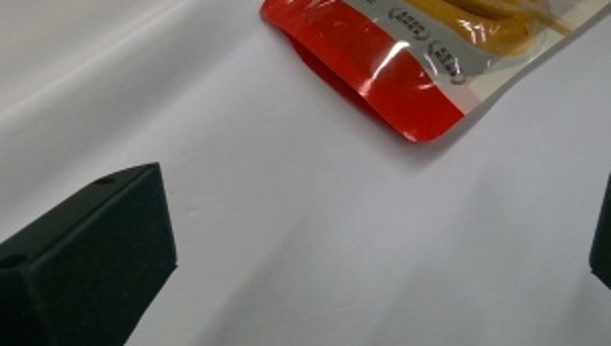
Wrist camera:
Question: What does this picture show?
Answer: A shiny pouch with a red end and a yellow and pale printed section lies on a white surface, with dark gripper fingers at the left and right edges.

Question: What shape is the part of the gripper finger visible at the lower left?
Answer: It is a blocky wedge with flat faces and a slightly curved upper edge.

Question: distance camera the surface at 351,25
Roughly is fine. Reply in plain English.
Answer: Estimated at 0.15 metres.

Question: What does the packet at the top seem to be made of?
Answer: It seems to be made of glossy, flexible plastic.

